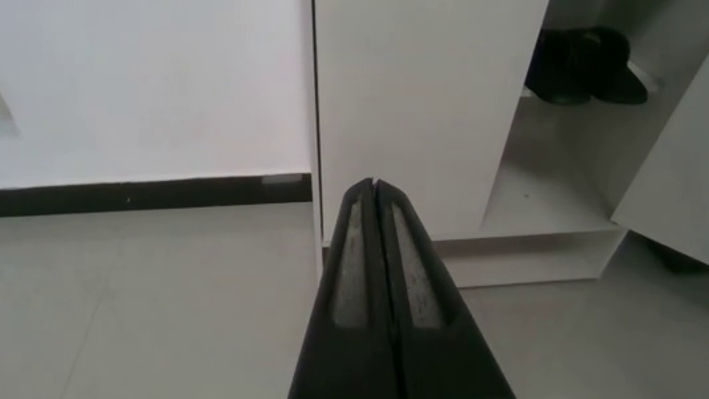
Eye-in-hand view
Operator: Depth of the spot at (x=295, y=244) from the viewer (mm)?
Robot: 857 millimeters.
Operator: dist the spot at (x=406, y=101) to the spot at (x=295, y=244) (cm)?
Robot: 42.9 centimeters.
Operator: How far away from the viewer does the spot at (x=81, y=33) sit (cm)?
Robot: 69.9 centimeters.
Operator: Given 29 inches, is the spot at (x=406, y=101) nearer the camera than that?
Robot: Yes.
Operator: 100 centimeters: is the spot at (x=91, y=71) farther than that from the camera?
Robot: No.
